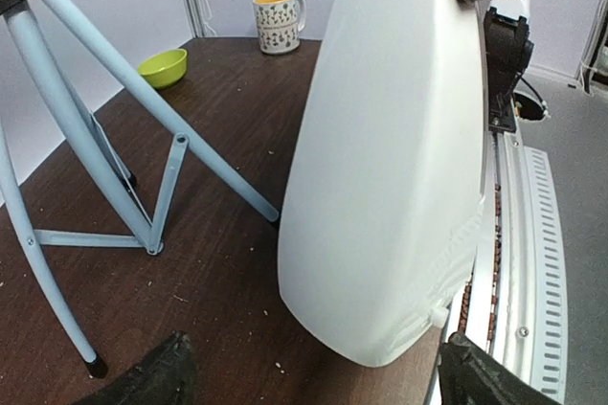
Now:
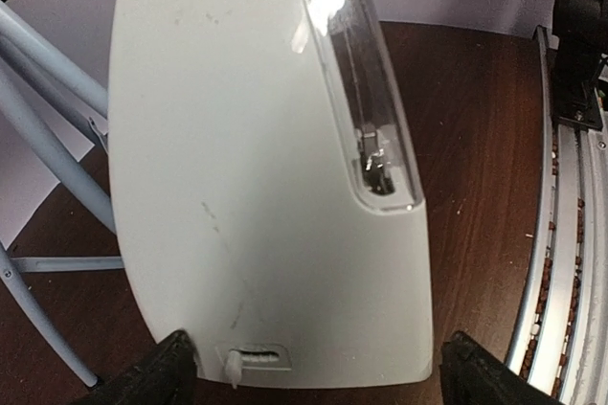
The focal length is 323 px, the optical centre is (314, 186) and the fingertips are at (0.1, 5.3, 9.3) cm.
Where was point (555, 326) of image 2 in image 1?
[484, 275]
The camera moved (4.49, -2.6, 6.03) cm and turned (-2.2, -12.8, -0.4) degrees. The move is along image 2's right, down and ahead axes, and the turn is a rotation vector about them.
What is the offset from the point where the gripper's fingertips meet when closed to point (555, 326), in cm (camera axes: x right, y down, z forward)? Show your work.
Same point in image 1: (484, 275)
Lens distortion: too large to triangulate
Depth by eye: about 17.9 cm
Right of the camera: about 18.0 cm
Down from the camera: about 10.4 cm
From the fingertips = (right, down, depth) - fingertips = (18.0, 10.4, 17.9) - (0.1, 5.3, 9.3) = (17.9, 5.1, 8.6) cm
Between the fingers? no
